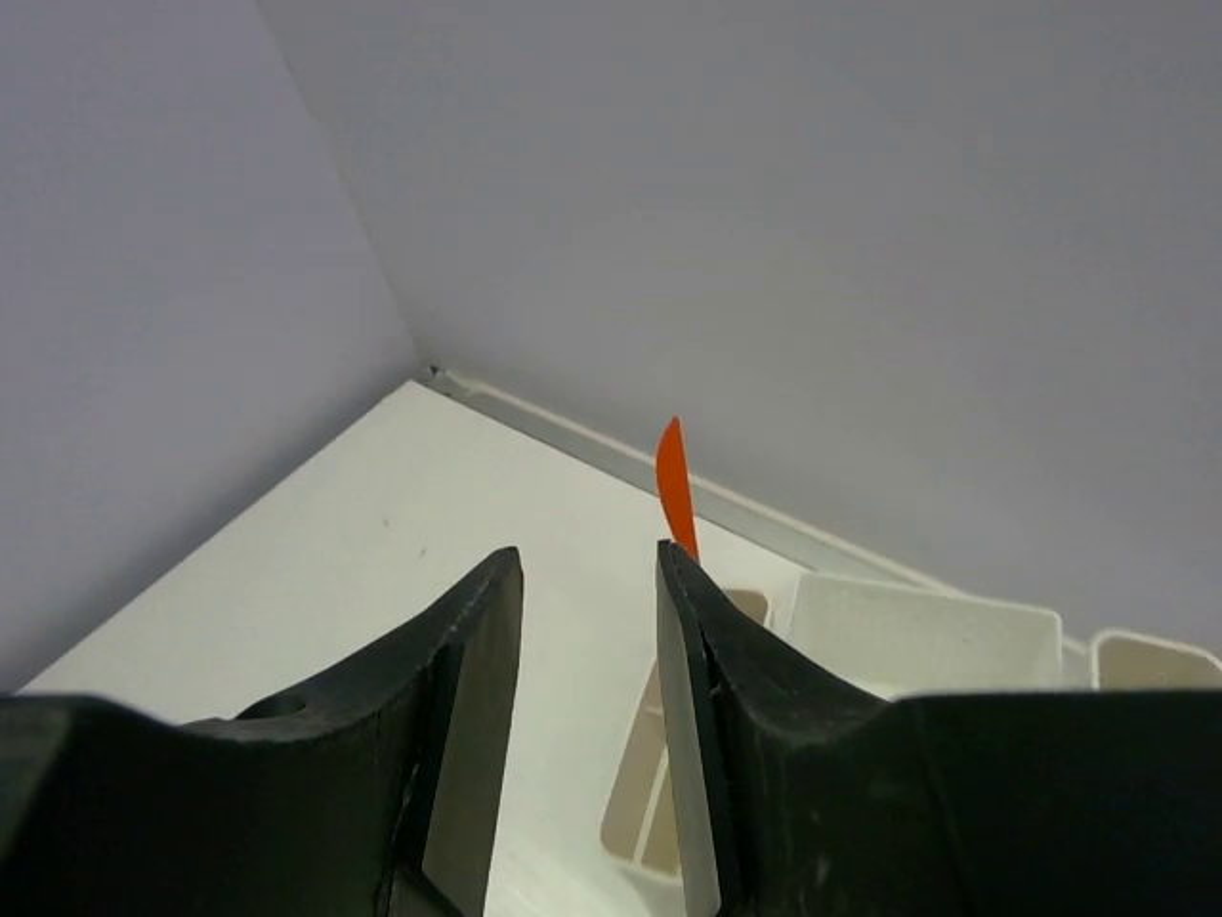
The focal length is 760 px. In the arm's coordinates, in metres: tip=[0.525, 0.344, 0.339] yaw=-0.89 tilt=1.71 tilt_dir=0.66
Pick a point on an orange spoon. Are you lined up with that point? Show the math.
Orange spoon: at (673, 459)
Going straight down, the gripper lands: below the picture
Gap right in the picture: about 0.011 m
Gap up in the picture: about 0.149 m
Picture right, in the arm's axes = (cos(yaw), sin(yaw)) = (cos(-0.89), sin(-0.89)) = (0.629, -0.777)
Picture up, in the arm's axes = (-sin(yaw), cos(yaw)) = (0.777, 0.629)
Move = gap right * picture right + gap up * picture up = 0.011 * (0.629, -0.777) + 0.149 * (0.777, 0.629) = (0.123, 0.085) m
New position = tip + move = (0.525, 0.344) + (0.123, 0.085) = (0.648, 0.429) m
Distance to move = sqrt(0.123^2 + 0.085^2) = 0.150 m
Lined up (within 0.02 m)? 0.150 >= 0.02, so no
